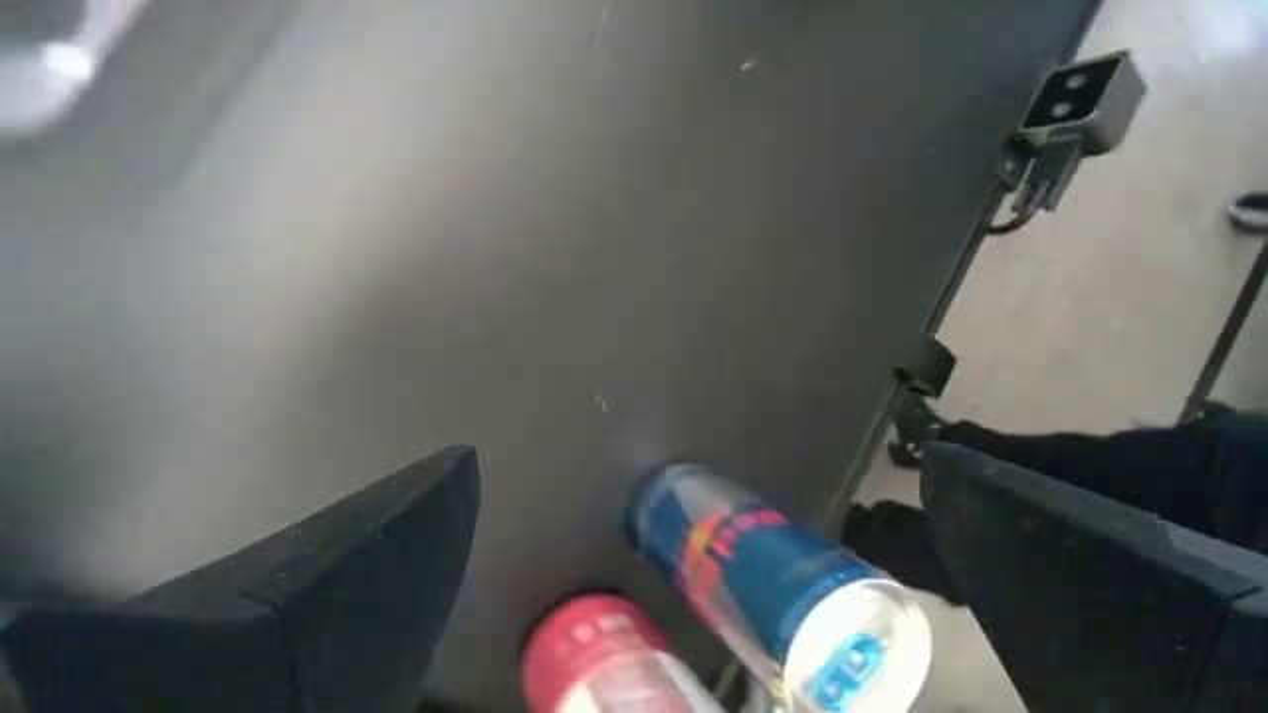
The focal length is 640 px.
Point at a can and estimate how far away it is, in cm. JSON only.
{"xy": [821, 624], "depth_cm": 18.1}
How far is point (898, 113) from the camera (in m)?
0.33
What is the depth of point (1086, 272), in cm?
156.4
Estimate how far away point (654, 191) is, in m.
0.29
